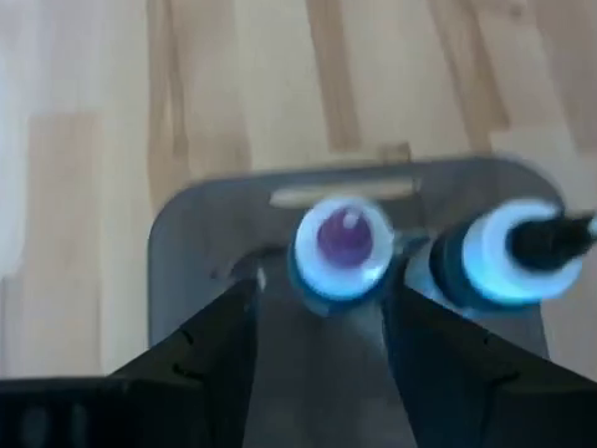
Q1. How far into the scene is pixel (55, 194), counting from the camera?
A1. 24.2 centimetres.

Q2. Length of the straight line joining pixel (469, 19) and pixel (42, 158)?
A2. 28.3 centimetres.

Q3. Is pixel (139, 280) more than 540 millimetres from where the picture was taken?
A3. No.

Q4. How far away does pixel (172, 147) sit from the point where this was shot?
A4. 24.6 centimetres.

